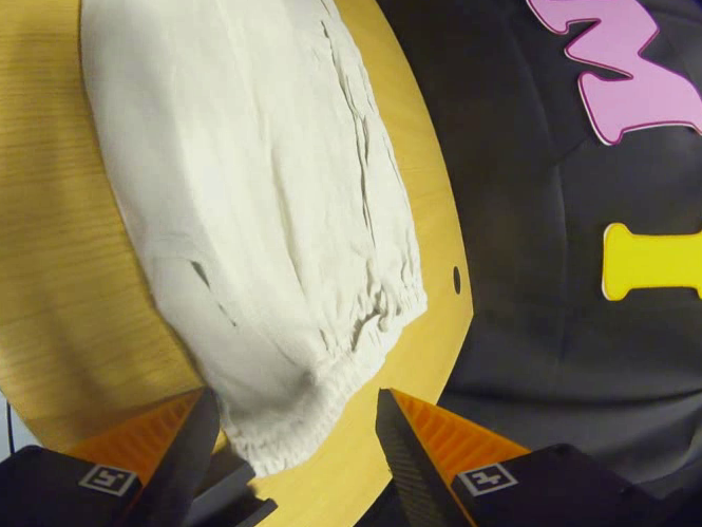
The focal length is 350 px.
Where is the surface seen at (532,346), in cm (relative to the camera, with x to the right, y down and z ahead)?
(46.5, 23.7, 74.3)

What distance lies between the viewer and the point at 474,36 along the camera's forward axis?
0.527m

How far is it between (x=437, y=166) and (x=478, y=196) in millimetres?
168

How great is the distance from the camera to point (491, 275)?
77.6 cm

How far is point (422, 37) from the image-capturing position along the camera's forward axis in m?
0.586

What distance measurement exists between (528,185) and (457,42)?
381 mm

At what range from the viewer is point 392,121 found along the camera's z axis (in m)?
0.422

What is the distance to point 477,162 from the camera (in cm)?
69.2

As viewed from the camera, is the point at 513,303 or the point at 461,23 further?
the point at 513,303

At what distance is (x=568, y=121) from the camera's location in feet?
1.715

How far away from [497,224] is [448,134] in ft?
0.841

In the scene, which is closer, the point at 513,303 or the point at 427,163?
the point at 427,163

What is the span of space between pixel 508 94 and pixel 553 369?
726 millimetres

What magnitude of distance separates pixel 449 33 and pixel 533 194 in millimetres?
435

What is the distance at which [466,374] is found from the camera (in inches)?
33.83

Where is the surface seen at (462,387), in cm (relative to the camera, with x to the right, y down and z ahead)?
(32.6, 39.1, 86.1)

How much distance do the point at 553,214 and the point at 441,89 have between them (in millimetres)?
394

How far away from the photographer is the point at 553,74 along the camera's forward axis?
1.619 feet

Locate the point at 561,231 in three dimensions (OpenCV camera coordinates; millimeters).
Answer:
(461, -70, 629)

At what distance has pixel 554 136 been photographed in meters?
0.556
